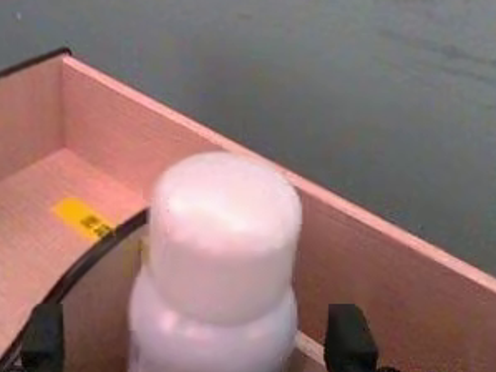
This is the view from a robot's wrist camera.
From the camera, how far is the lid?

0.144 m

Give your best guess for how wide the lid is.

0.033 m

